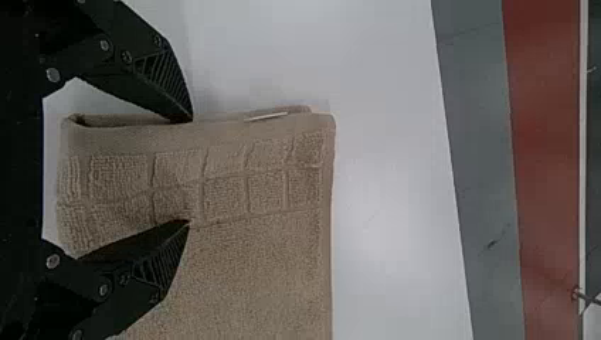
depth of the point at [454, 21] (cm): 145.6
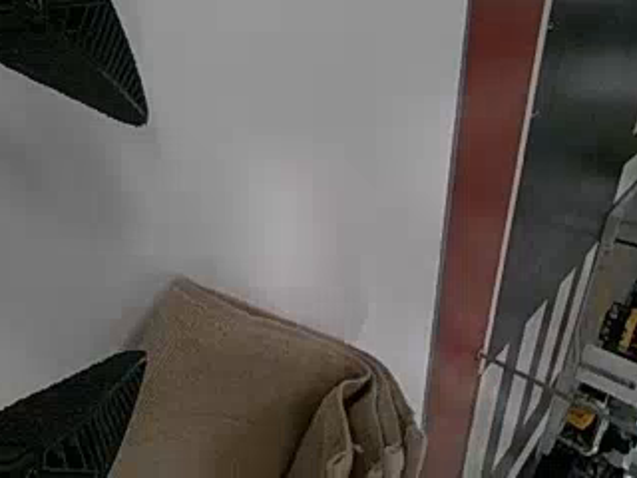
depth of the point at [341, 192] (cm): 35.0
